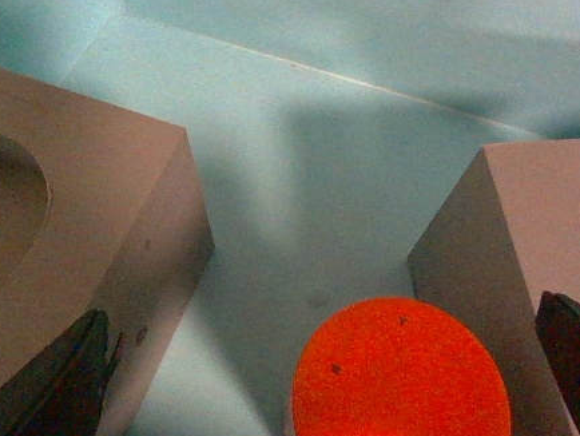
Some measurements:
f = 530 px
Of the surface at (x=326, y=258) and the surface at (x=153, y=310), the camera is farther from the surface at (x=326, y=258).
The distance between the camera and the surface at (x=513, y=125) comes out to 242 mm.
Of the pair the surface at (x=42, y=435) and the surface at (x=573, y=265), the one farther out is the surface at (x=573, y=265).
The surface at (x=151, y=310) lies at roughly 163 mm from the camera.
